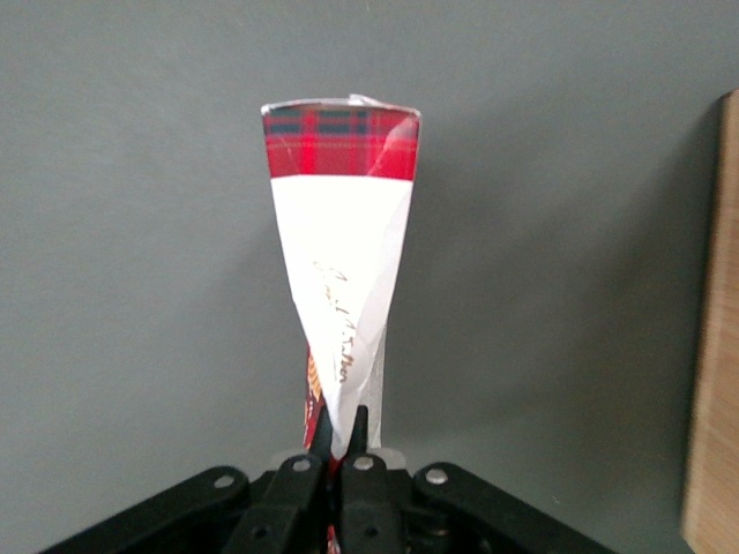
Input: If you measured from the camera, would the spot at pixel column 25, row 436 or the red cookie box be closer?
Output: Looks like the red cookie box.
